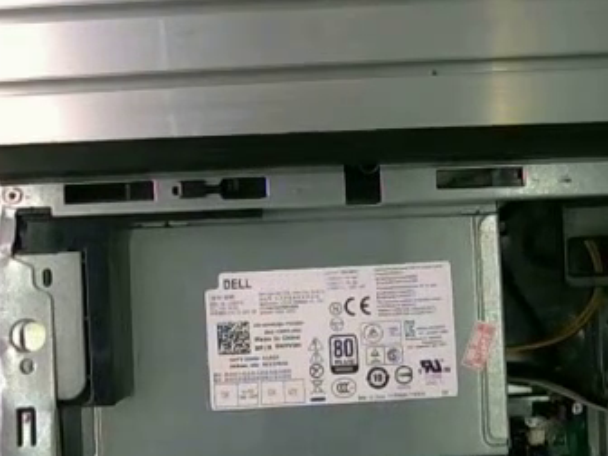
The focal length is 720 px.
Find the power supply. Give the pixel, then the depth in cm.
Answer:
(297,342), 22.1 cm

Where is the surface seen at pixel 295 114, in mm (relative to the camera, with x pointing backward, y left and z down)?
(-386, 5, -60)

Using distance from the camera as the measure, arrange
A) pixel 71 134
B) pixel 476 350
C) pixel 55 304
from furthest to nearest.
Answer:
1. pixel 71 134
2. pixel 476 350
3. pixel 55 304

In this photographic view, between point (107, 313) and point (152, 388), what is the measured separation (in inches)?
1.10

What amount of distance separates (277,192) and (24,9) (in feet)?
0.789

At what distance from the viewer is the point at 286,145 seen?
21.2 centimetres

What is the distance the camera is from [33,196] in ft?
0.681

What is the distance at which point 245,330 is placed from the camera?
219 millimetres

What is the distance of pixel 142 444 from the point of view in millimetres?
214

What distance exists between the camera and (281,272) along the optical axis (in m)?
0.221

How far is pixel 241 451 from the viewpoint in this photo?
0.713 feet

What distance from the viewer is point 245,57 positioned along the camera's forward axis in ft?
1.265

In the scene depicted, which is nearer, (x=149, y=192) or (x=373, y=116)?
(x=149, y=192)

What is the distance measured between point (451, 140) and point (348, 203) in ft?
0.117

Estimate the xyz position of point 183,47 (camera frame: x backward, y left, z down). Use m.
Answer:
(-0.383, 0.064, -0.096)

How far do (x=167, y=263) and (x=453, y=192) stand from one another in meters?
0.089

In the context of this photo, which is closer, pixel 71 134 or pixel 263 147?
pixel 263 147

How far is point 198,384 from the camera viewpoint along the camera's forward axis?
8.55 inches
